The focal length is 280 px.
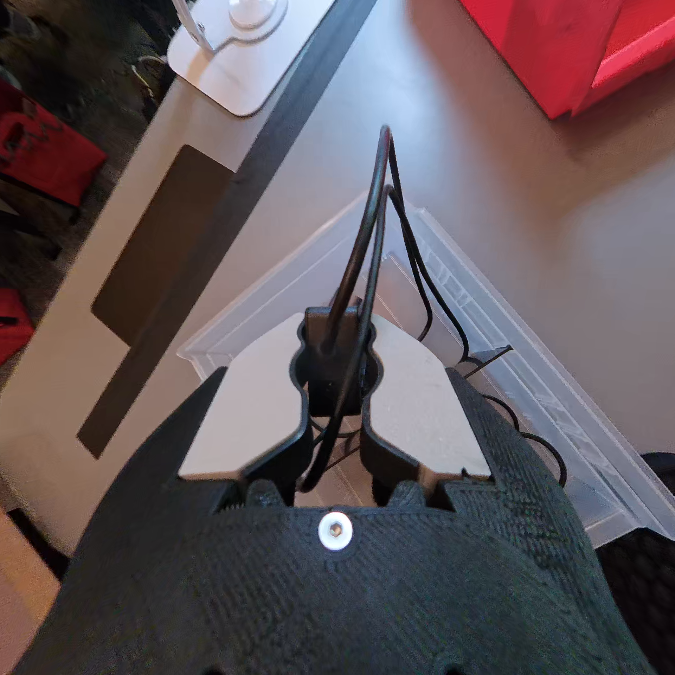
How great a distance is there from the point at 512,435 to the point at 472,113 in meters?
0.335

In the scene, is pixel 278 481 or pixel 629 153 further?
pixel 629 153

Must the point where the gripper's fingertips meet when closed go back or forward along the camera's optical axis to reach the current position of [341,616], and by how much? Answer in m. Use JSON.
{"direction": "back", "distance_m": 0.104}

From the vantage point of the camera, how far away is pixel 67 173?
48.48 inches

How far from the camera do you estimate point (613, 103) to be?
0.827 ft

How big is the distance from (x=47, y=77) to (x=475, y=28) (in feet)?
7.235

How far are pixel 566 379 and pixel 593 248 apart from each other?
16.4cm

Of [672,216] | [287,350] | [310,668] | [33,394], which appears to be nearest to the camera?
[310,668]

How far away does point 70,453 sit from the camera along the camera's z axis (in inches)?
14.94

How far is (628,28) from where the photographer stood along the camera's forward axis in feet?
0.824

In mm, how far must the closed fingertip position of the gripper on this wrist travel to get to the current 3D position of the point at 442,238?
96

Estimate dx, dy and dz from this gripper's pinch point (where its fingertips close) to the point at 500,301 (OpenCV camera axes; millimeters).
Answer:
(101, -13, 31)

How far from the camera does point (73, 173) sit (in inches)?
49.03

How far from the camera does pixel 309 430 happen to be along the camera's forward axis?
8.1 cm

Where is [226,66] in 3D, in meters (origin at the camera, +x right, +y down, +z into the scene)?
(-0.135, -0.330, 0.345)

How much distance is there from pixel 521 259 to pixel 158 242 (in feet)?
1.364

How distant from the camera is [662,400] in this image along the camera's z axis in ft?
0.771

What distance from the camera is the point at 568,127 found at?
0.853ft

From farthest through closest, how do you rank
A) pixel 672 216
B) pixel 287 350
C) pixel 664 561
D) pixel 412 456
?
pixel 672 216 > pixel 664 561 > pixel 287 350 > pixel 412 456

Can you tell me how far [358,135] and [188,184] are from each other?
0.710 feet

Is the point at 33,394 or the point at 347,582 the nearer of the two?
the point at 347,582

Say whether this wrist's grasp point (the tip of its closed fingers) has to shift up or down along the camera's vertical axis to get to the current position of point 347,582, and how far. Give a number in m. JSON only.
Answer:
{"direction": "down", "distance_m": 0.047}

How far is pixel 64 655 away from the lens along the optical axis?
0.126 feet

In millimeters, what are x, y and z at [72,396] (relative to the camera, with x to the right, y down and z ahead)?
(-358, 79, 383)

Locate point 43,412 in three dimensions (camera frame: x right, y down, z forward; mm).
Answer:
(-408, 104, 394)

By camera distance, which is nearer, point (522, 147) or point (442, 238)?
point (442, 238)

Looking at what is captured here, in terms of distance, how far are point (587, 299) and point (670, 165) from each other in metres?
0.129
